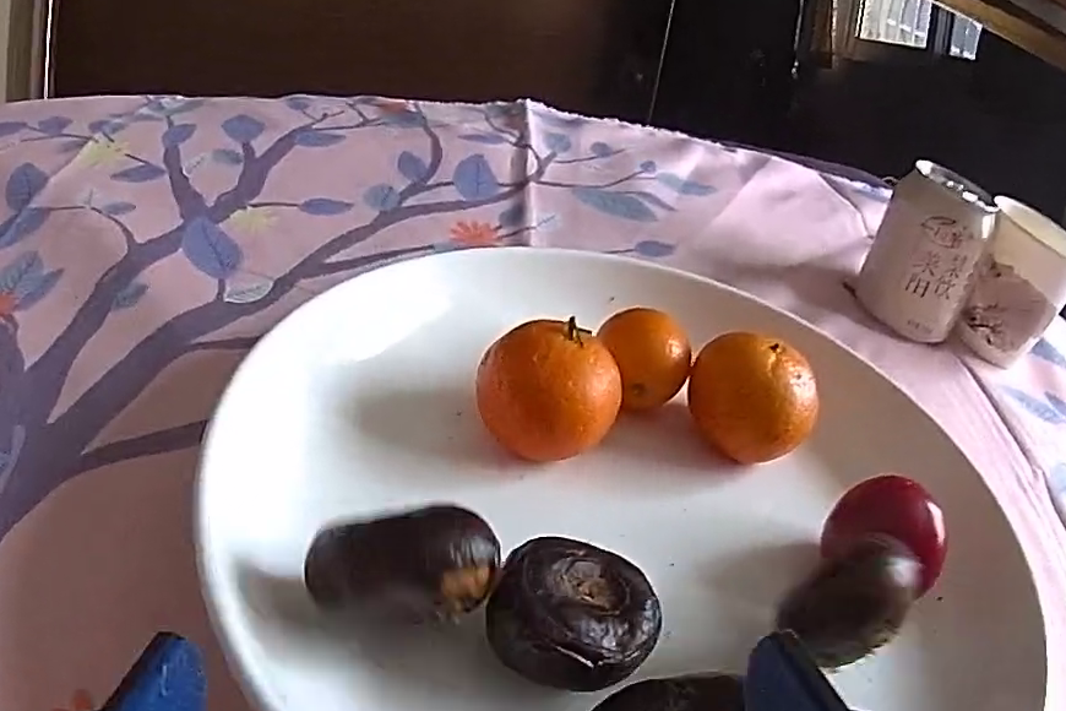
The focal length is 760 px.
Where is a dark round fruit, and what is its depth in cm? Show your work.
Position in the image: (575, 618)
Edges: (549, 687), (599, 548)
Size in pixels = sqrt((599 - 549)^2 + (687 - 548)^2) = 148 px
True size: about 3.6 cm
Distance from the camera = focal length * true size / size in pixels = 760 * 3.6 / 148 = 18.5 cm
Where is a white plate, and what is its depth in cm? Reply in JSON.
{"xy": [349, 413], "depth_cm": 23.3}
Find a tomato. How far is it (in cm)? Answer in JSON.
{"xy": [887, 506], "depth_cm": 19.8}
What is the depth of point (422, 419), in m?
0.24
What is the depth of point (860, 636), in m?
0.17
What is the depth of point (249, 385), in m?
0.20
